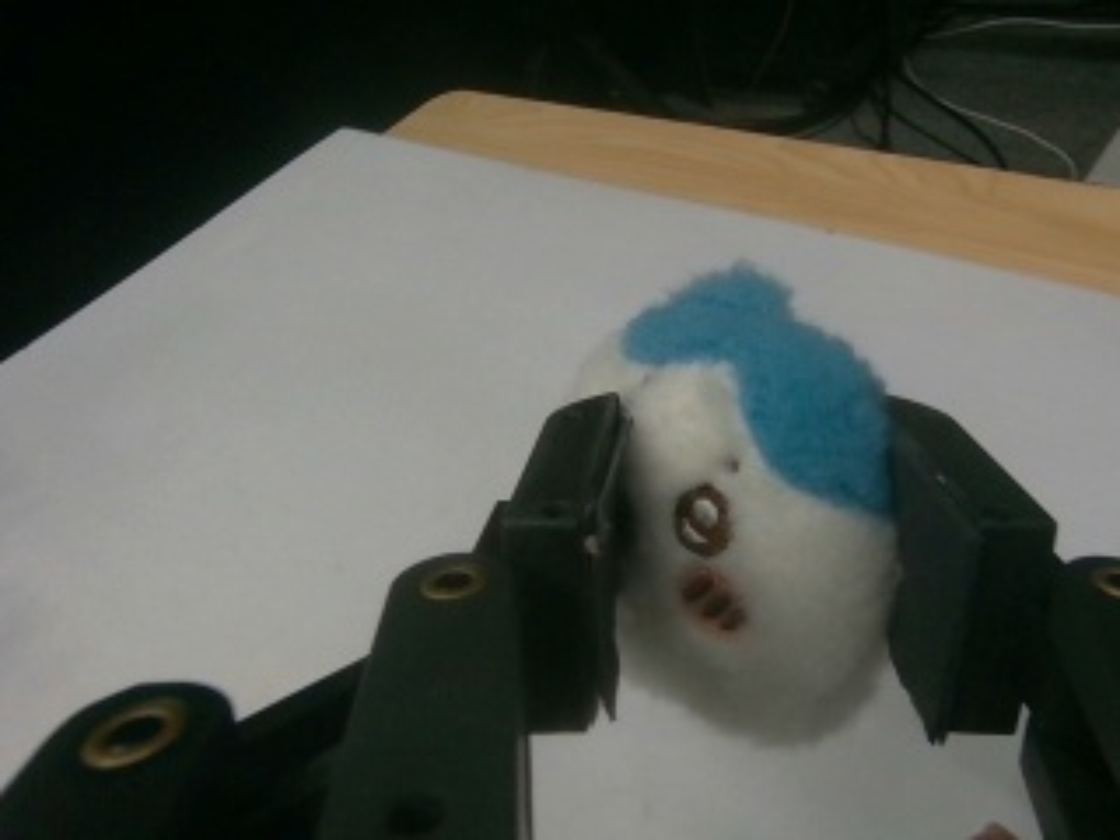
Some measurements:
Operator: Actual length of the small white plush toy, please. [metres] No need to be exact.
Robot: 0.06 metres
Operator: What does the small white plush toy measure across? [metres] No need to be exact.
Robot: 0.03 metres
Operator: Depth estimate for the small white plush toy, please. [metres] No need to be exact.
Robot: 0.09 metres
